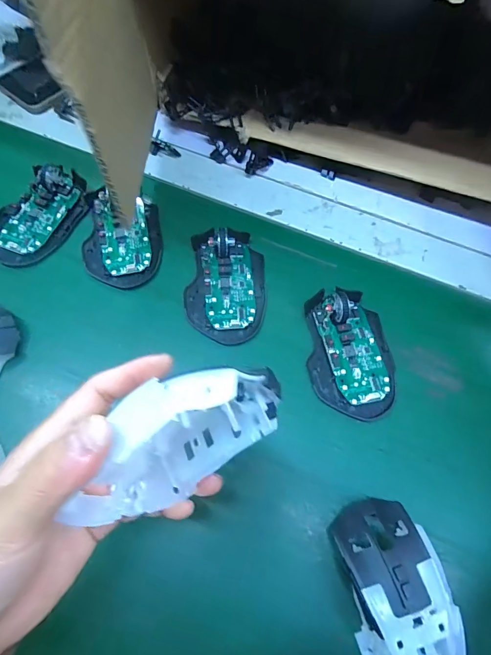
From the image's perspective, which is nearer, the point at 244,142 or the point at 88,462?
the point at 88,462

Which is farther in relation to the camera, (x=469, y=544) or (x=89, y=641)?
(x=469, y=544)

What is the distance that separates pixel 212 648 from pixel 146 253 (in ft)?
1.05

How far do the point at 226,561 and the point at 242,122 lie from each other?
0.42 meters

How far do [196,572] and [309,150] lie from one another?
414mm

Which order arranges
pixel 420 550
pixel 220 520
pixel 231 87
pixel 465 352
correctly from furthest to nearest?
pixel 231 87 > pixel 465 352 > pixel 220 520 > pixel 420 550

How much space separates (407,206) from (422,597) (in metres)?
0.35

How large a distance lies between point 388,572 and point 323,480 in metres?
0.08

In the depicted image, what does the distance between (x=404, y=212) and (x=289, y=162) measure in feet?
0.45

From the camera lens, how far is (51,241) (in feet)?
1.20

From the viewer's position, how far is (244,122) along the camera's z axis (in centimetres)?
40.6

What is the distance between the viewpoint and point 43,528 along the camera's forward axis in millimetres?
147

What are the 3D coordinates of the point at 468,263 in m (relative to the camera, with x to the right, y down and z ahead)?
(0.224, -0.064, 0.378)

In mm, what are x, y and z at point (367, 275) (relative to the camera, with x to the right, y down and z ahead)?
(123, -53, 380)

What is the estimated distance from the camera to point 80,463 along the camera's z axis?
14.1 cm

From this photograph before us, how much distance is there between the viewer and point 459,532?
0.992 ft

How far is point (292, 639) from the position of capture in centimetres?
26.9

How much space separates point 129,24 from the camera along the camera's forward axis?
0.31 m

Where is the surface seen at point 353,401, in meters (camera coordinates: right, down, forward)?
(0.090, 0.061, 0.312)

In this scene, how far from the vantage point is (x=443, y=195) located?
408 mm

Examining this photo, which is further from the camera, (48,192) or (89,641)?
(48,192)

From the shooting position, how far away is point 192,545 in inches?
11.29

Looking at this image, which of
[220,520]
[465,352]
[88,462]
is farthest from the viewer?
[465,352]
